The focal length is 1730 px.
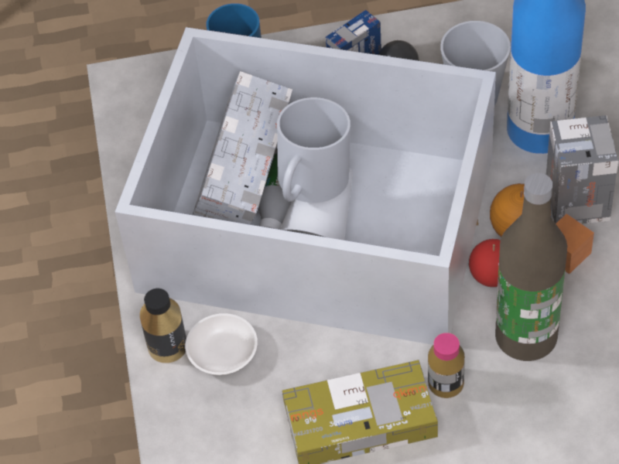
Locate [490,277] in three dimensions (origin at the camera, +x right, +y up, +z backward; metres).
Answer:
(0.222, -0.055, -2.110)

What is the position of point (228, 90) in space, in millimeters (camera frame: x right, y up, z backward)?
(-106, 186, -2264)

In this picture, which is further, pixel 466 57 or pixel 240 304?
pixel 466 57

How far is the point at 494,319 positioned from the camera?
83.38 inches

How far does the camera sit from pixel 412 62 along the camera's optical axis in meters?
2.147

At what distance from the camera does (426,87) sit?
216.2cm

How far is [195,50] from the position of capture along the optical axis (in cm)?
221.5

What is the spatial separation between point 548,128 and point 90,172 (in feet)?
3.745

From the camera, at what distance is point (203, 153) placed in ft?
7.530

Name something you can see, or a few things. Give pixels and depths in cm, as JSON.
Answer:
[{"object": "mug", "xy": [313, 165], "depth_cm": 205.3}, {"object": "bottle", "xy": [446, 366], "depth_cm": 200.4}]

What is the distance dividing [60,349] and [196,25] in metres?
0.755

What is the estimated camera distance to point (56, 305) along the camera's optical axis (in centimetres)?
295.4

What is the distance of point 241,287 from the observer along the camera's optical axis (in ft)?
6.896

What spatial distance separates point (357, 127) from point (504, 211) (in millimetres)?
245

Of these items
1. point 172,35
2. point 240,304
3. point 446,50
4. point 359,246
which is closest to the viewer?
point 359,246

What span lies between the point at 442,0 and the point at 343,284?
4.573ft

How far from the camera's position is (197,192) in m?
2.257

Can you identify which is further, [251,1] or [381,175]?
[251,1]
